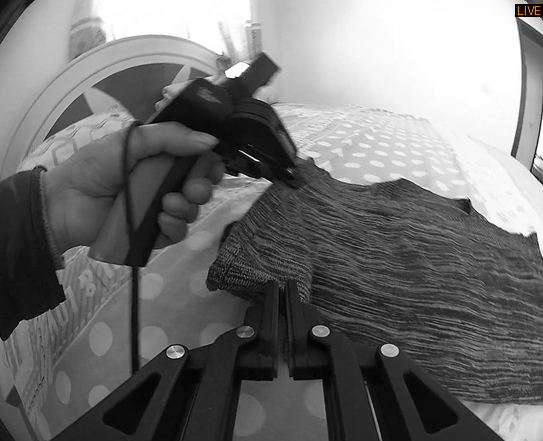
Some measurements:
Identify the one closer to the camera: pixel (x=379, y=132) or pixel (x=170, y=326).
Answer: Pixel (x=170, y=326).
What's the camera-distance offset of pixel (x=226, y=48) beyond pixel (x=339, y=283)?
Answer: It's 99.9 centimetres deeper.
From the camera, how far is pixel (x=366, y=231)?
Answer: 22.4 centimetres, roughly.
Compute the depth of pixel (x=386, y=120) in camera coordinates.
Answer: Maybe 78.5 centimetres.
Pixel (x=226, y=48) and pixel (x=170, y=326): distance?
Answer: Roughly 163.2 centimetres.
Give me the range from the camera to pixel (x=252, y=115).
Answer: Maybe 13.9 centimetres.
